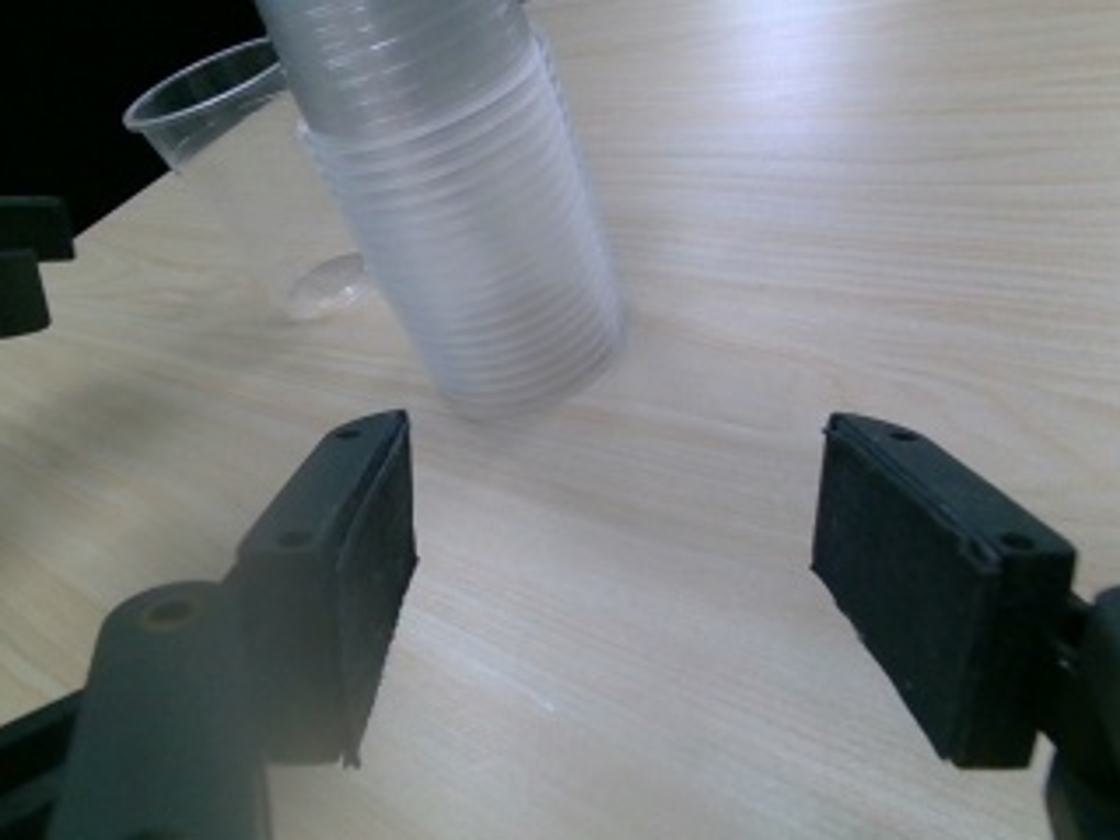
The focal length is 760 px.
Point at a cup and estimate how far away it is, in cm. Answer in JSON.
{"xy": [218, 117], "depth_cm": 26.2}
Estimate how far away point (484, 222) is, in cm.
19.8
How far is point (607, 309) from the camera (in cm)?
23.6
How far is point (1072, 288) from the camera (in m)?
0.205
